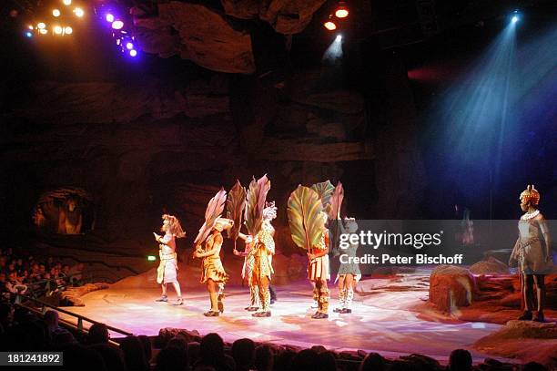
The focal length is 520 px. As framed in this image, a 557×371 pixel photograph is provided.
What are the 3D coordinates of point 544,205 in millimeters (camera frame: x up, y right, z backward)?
(-696, 9256, -18219)

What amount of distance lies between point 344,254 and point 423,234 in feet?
34.6

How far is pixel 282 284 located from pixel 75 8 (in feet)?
29.5

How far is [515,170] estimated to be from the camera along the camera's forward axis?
18609 mm

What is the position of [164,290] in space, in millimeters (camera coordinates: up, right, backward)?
(-2228, -2432, -11156)

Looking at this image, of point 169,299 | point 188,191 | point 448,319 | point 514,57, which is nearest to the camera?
point 448,319

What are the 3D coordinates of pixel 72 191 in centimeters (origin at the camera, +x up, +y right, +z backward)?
(-22, -725, -1842)

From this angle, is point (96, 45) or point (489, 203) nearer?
point (96, 45)

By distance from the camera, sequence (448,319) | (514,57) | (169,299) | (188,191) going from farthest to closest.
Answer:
(188,191) > (514,57) > (169,299) > (448,319)

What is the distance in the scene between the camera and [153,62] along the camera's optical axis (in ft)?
56.4

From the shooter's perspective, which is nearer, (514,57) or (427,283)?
(427,283)

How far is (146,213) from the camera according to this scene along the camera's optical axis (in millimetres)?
18328

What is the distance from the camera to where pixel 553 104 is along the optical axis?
55.5 ft

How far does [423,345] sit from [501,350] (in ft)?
3.15

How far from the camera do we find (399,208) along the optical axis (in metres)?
17.9

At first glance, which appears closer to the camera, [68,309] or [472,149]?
[68,309]

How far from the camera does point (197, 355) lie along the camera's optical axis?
12.9 feet

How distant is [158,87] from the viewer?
17.1 m

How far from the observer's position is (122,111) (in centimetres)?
1705

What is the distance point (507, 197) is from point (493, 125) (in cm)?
272

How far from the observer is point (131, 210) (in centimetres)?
1784

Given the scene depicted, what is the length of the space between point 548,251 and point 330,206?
138 inches

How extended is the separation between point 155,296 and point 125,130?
7.21 metres
